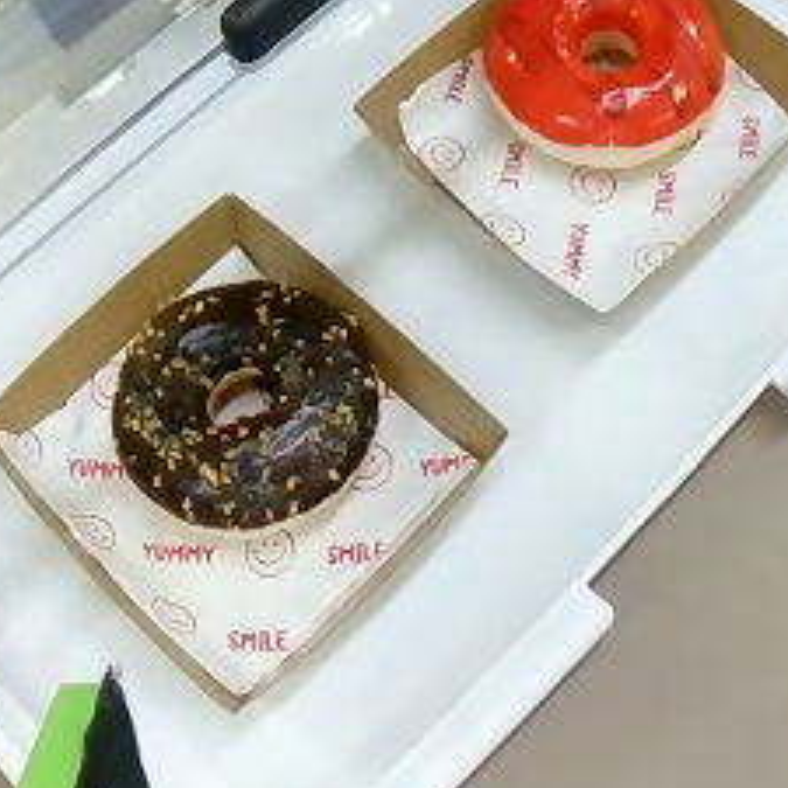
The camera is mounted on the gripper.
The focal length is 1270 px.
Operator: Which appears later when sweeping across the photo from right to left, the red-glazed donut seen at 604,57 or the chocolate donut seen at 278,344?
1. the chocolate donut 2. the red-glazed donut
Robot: 1
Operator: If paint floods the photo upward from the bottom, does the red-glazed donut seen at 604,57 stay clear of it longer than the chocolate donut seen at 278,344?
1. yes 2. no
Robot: 1
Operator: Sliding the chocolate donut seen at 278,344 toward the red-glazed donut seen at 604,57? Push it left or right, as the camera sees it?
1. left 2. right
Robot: 2
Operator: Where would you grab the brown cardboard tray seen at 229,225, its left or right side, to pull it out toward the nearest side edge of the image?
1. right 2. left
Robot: 2
